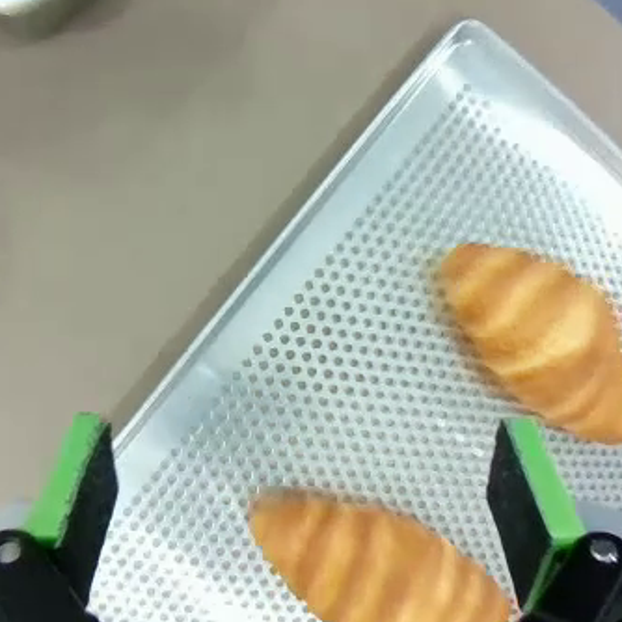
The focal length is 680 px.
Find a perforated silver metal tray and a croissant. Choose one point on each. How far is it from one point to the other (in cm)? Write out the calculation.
Perforated silver metal tray: at (330, 380), depth ≈ 32.8 cm
Croissant: at (540, 328), depth ≈ 30.1 cm
Gap across the image ≈ 10.2 cm
Depth gap = 32.8 - 30.1 = 2.7 cm
Distance = √(gap across the image² + depth gap²) = √(10.2² + 2.7²) = 10.6 cm
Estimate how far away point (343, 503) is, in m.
0.322
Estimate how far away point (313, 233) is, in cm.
33.3
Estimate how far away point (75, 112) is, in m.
0.321
